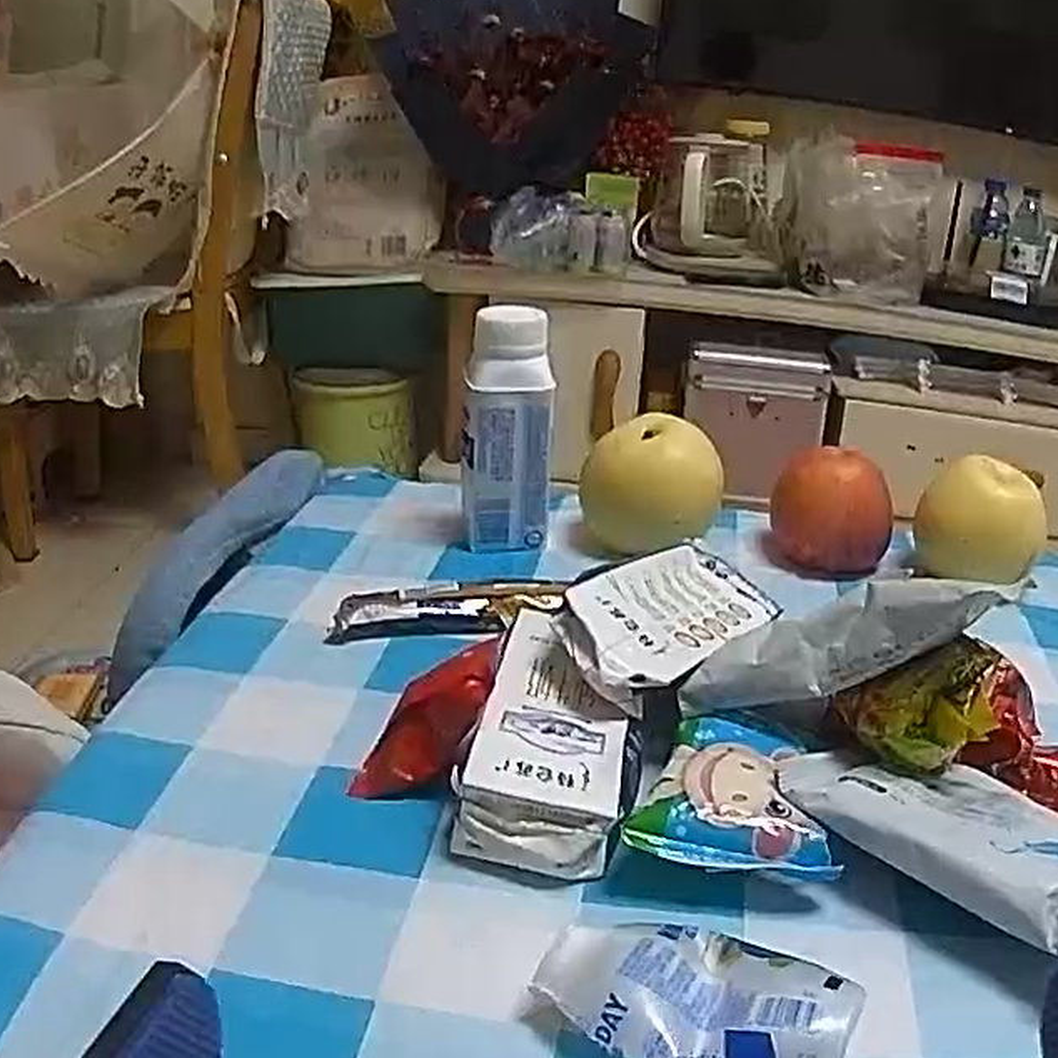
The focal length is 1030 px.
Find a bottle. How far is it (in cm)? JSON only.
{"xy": [509, 384], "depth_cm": 52.5}
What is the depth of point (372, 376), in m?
1.61
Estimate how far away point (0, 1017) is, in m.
0.26
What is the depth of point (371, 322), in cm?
156.5
